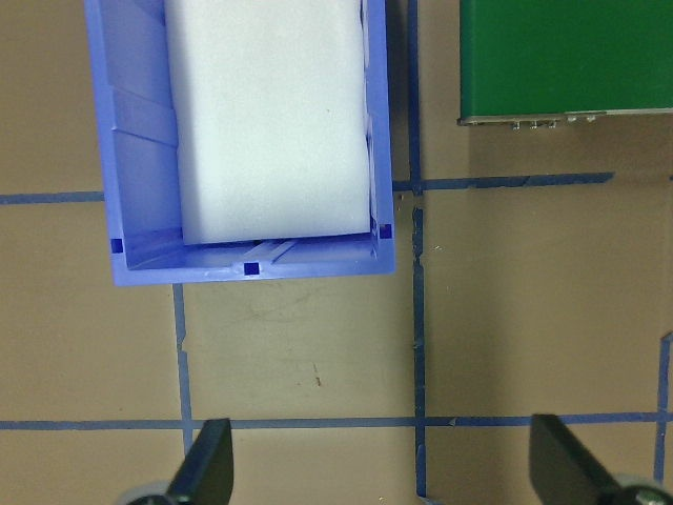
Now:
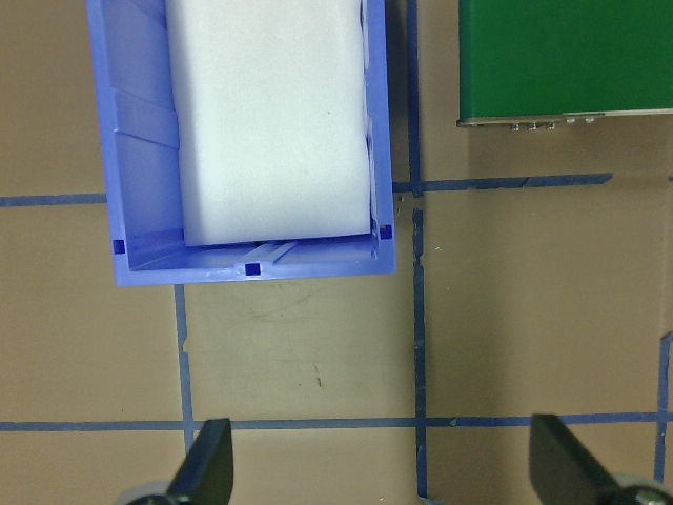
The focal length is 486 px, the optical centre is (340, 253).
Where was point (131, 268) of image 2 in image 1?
[130, 267]
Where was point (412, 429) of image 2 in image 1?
[412, 429]
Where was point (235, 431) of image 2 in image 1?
[234, 431]
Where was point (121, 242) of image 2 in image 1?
[119, 241]
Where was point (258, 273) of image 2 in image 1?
[256, 272]
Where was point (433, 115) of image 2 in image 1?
[434, 113]
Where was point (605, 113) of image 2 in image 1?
[606, 111]
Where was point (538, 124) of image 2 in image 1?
[539, 123]
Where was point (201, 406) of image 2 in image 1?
[200, 405]
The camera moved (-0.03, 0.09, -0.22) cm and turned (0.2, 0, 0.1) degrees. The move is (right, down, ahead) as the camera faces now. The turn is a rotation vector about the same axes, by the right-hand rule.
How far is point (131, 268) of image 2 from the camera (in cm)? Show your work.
In image 1: (130, 267)
Lens distortion: small
Without the rotation = (130, 267) rotated by (-0.2, 0, -0.1) degrees = (130, 269)
Disparity in x = 130 - 131 = -1 px, too small to triangulate
Depth by eye: about 34.9 cm
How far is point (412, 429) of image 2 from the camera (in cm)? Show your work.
In image 1: (412, 429)
Lens distortion: small
Without the rotation = (412, 429) rotated by (-0.2, 0, -0.1) degrees = (412, 431)
Disparity in y = 431 - 429 = 2 px, too small to triangulate
Depth by eye: about 49.4 cm
